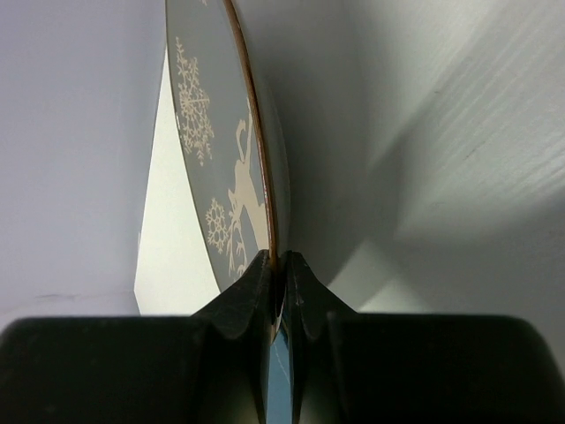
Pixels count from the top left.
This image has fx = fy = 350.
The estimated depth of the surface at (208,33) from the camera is 17.5 cm.
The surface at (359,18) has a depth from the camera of 14.2 cm.
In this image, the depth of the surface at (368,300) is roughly 16.0 cm.
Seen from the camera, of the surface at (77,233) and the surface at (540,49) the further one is the surface at (77,233).
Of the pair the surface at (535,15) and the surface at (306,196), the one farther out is the surface at (306,196).
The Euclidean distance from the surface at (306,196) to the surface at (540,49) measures 11.7 cm.
